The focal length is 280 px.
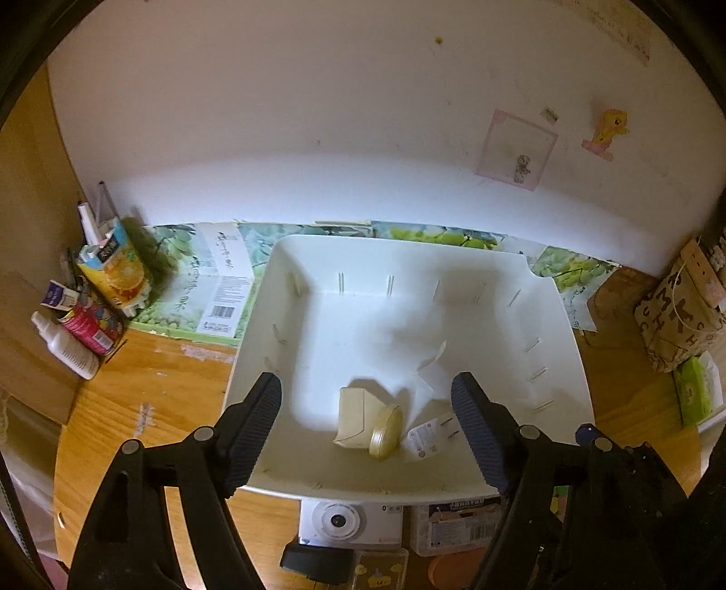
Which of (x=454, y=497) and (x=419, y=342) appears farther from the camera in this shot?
(x=419, y=342)

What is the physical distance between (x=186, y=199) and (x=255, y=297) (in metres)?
0.163

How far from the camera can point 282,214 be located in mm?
283

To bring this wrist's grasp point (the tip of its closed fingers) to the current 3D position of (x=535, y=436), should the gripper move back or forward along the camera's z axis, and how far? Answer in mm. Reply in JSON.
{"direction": "back", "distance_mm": 63}

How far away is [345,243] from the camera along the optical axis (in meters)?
0.293

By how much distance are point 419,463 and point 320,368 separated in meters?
0.145

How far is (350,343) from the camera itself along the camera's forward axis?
12.36 inches

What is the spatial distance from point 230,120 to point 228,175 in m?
0.062

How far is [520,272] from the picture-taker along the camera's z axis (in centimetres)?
30.5

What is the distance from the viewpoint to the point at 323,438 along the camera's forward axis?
248mm

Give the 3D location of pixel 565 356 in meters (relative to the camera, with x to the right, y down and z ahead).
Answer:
(0.209, 0.054, 0.229)

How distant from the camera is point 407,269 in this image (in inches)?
12.46

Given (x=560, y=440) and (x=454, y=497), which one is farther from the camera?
(x=560, y=440)

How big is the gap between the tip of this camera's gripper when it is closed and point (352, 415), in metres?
0.127

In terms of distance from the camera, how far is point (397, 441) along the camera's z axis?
234mm

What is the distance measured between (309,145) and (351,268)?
14.8cm

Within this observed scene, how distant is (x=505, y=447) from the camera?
0.067 m

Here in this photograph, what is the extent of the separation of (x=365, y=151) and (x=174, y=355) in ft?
1.059

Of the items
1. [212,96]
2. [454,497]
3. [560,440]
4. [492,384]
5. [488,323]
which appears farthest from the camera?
[488,323]

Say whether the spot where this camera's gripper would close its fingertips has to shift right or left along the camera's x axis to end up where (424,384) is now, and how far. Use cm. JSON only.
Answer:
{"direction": "right", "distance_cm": 6.6}

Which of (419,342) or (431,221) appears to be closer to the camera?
(431,221)

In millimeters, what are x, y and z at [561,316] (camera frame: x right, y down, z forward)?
(213, 13, 245)

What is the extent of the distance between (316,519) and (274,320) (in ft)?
0.660

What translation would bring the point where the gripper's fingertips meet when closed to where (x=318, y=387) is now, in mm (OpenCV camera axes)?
(-47, 53, 150)

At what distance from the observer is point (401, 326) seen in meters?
0.329

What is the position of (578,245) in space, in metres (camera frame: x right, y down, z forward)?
(0.280, -0.075, 0.277)

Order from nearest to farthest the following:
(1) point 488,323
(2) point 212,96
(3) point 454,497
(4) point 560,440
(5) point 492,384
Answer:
(3) point 454,497, (2) point 212,96, (4) point 560,440, (5) point 492,384, (1) point 488,323
